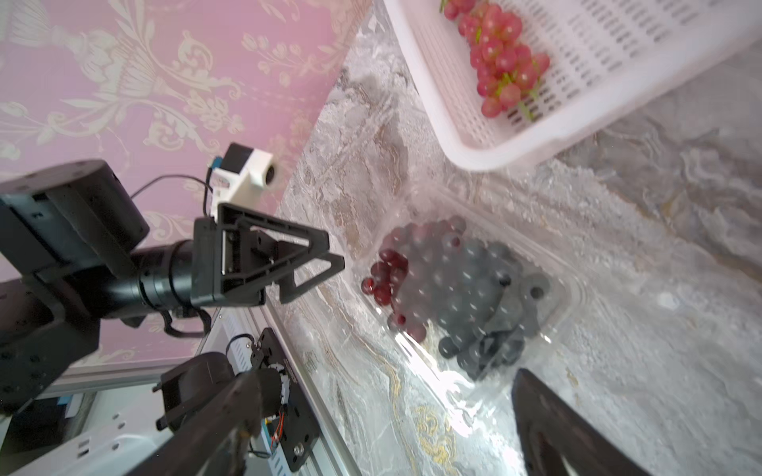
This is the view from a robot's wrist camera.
**If the camera pans left, will the white basket near <625, 48> drift toward the middle of the frame? Answer in JSON.**
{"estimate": "no"}

**If the white basket near <625, 48> were knocked straight sideways toward the closer of the photo's left and right edges, which edge would it head for, right or left? Answer in JSON.**
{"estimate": "right"}

